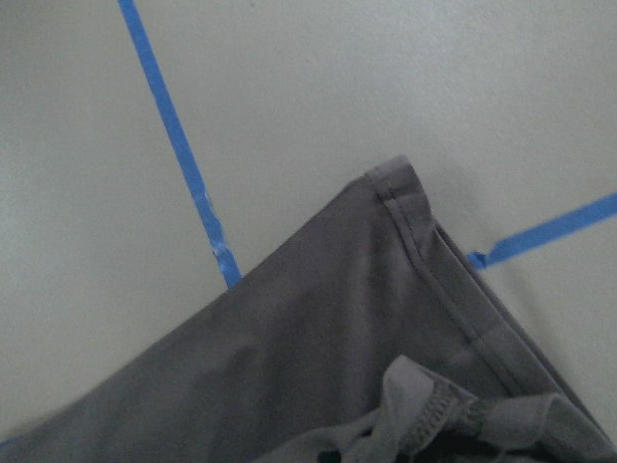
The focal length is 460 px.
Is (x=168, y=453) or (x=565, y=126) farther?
(x=168, y=453)

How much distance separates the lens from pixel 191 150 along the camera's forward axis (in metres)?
0.28

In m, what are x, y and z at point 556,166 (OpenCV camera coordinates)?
(0.125, -0.033, 0.233)

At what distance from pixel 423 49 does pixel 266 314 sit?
16.9 cm

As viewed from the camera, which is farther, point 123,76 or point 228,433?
point 123,76

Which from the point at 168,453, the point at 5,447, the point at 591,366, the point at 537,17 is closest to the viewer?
the point at 591,366

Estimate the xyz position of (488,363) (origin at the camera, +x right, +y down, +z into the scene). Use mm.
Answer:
(89, 65, 230)

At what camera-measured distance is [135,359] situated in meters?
0.27

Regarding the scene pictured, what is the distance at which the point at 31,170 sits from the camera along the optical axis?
304mm

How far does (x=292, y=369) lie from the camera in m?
0.25

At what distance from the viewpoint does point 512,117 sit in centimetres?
24.0

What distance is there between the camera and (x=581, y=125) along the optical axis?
0.763 feet

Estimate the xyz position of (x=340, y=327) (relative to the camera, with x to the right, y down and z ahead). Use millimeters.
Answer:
(17, 51, 246)

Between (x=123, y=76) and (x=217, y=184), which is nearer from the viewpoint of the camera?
(x=217, y=184)

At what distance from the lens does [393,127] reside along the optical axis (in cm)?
25.4

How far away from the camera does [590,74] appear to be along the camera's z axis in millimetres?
234

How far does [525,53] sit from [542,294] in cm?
12.5

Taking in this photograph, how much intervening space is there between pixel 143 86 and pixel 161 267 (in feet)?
0.37

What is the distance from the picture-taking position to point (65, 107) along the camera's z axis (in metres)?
0.30

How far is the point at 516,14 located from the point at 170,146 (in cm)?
20.8

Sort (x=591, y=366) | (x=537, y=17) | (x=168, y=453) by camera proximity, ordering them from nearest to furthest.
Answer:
1. (x=591, y=366)
2. (x=537, y=17)
3. (x=168, y=453)

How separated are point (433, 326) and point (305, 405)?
79 mm

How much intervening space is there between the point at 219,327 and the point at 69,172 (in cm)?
14.2
